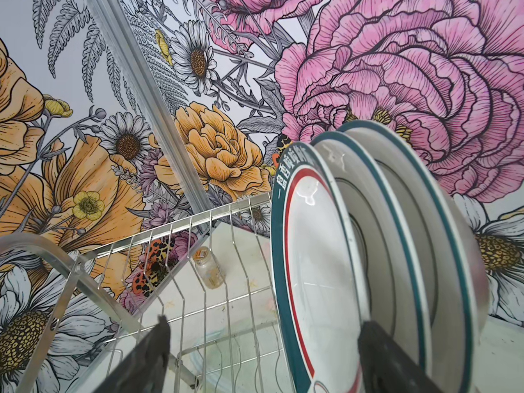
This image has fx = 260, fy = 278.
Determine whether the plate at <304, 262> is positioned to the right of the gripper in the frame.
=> yep
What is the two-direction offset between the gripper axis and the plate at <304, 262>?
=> You'd move 0.030 m to the right and 0.058 m down.
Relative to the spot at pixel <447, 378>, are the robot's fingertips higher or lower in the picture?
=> In the picture, the robot's fingertips appear higher than the spot at pixel <447, 378>.
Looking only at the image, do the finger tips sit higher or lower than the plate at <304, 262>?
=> The finger tips are lower in the image.
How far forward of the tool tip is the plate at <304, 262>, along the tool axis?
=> Around 0.099 m to go.
